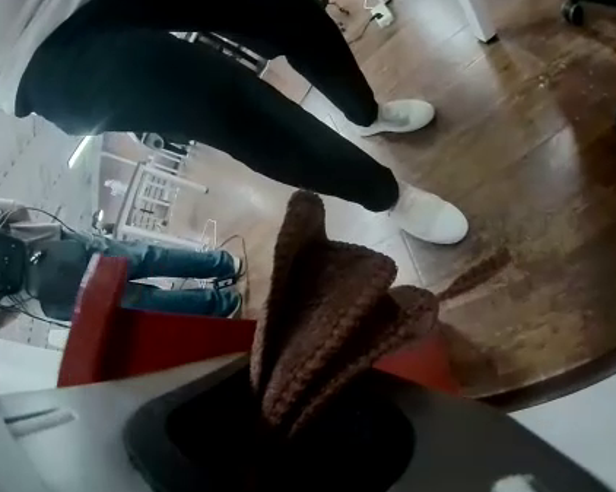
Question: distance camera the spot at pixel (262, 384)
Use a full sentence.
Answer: Looking through the camera, the spot at pixel (262, 384) is about 7.5 centimetres away.

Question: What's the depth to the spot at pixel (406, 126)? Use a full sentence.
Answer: The spot at pixel (406, 126) has a depth from the camera of 57.5 centimetres.

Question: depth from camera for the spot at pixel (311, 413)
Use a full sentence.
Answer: From the lens, the spot at pixel (311, 413) is about 6.5 centimetres away.

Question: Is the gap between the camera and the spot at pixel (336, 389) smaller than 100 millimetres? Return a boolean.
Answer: true

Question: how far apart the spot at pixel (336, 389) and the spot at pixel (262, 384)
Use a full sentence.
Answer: A straight line from the spot at pixel (336, 389) to the spot at pixel (262, 384) would be 2.8 centimetres long.

